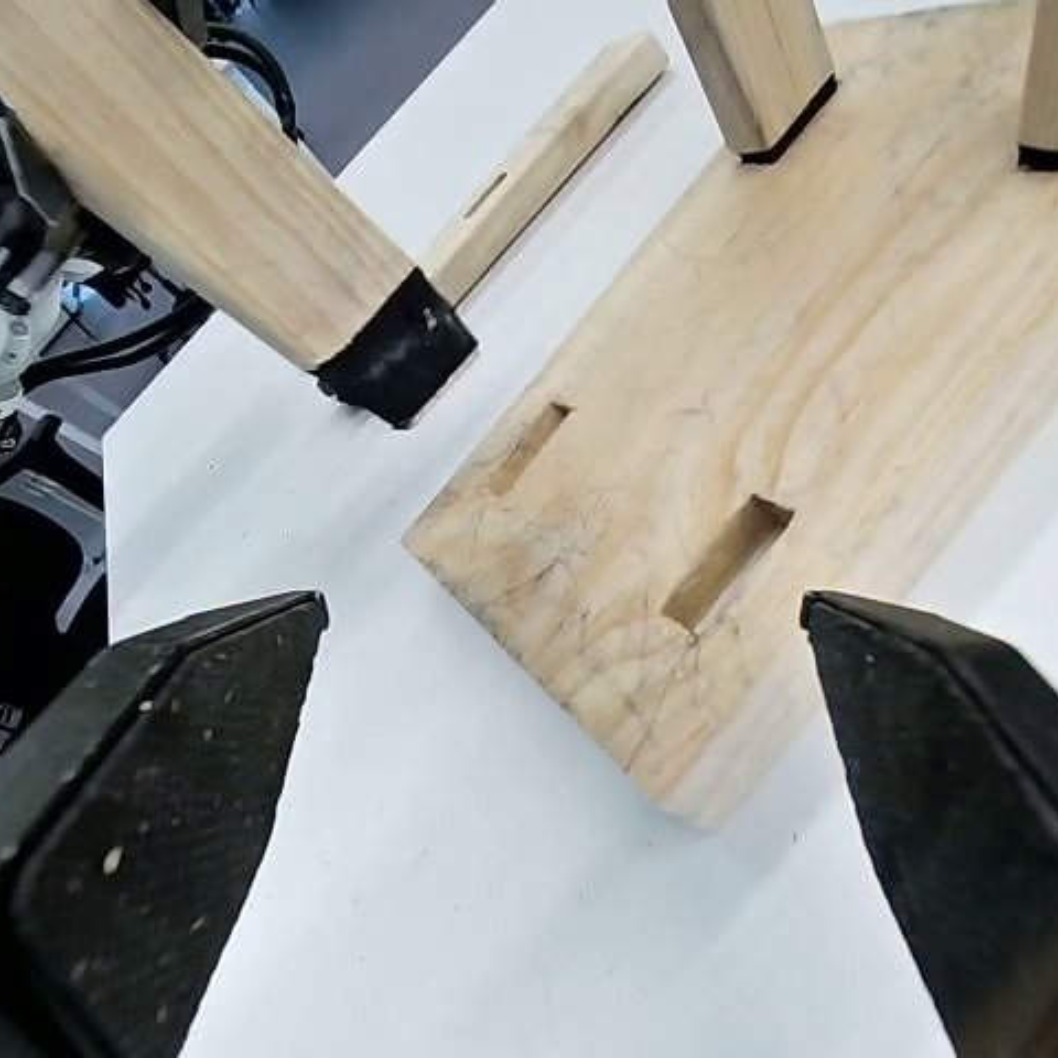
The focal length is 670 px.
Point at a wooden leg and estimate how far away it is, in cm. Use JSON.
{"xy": [761, 54], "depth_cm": 19.6}
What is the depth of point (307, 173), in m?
0.140
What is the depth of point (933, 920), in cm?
6.9
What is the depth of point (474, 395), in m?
0.297
